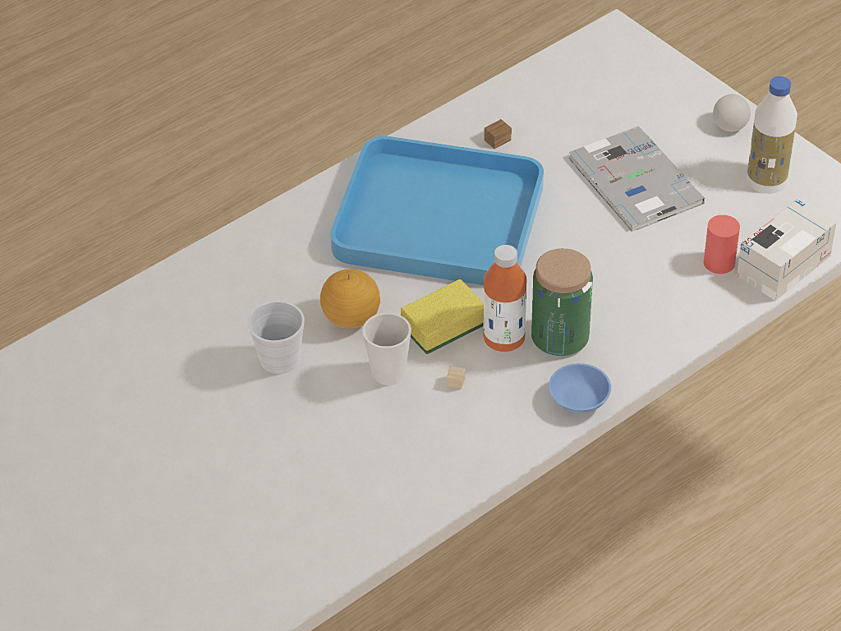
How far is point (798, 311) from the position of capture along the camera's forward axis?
3727mm

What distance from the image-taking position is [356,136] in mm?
4072

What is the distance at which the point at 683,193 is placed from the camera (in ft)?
10.002

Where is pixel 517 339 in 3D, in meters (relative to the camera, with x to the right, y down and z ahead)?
(0.134, 0.033, 2.844)

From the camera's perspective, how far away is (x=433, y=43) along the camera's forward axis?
167.98 inches

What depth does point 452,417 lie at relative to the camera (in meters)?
2.772

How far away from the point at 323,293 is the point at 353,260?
129mm

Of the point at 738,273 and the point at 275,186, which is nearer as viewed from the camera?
the point at 738,273

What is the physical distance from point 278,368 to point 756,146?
77.8cm

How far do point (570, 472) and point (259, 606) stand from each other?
102.5 cm

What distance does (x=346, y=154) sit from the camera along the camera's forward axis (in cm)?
403.6

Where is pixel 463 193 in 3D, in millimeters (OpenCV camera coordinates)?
(64, -181, 3069)

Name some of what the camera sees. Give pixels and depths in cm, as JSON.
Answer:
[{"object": "block", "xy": [498, 134], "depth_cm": 312.5}, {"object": "cylinder", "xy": [721, 244], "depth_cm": 290.7}]

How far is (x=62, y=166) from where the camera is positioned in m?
4.027

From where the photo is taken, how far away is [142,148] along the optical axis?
4059 mm

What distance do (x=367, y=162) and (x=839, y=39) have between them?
1.515 meters

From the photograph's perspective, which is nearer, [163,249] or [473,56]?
[163,249]

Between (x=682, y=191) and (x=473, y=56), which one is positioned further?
(x=473, y=56)
